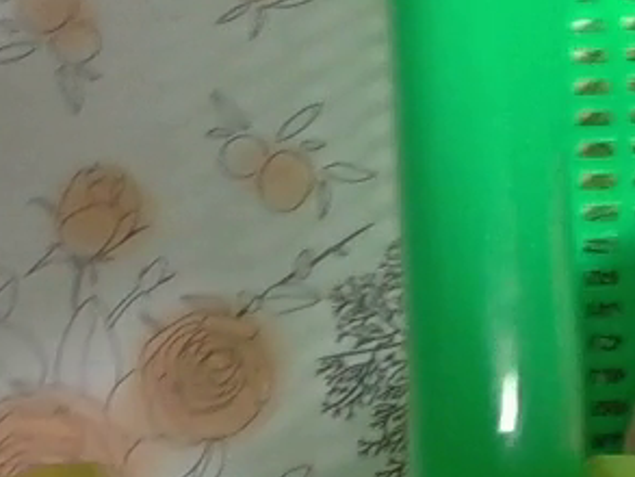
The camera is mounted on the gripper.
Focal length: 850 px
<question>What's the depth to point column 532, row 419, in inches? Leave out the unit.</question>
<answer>3.4</answer>
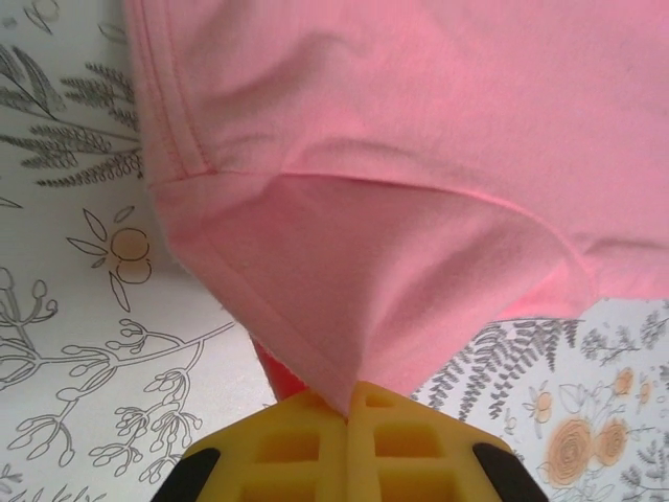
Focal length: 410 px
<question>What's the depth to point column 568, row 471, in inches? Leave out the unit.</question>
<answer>9.1</answer>
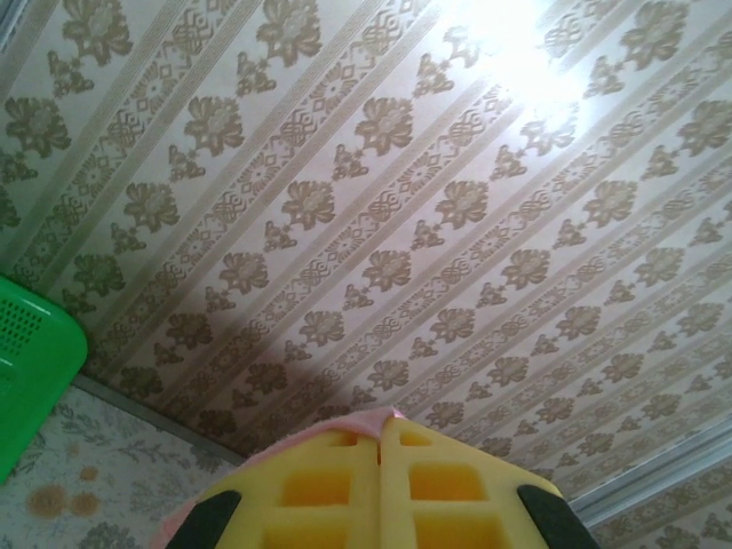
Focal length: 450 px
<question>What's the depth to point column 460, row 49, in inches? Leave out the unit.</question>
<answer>18.7</answer>
